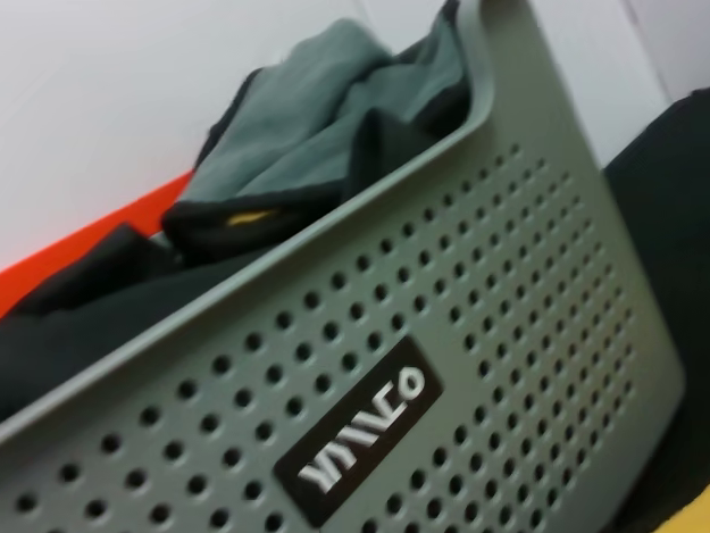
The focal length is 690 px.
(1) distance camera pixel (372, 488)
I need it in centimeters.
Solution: approximately 19.1 cm
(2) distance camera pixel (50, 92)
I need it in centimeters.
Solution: approximately 41.4 cm
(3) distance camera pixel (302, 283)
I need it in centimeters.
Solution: approximately 18.5 cm
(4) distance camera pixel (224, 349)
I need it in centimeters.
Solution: approximately 17.2 cm
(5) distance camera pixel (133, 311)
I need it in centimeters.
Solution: approximately 17.8 cm
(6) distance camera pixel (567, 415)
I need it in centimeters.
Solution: approximately 24.4 cm
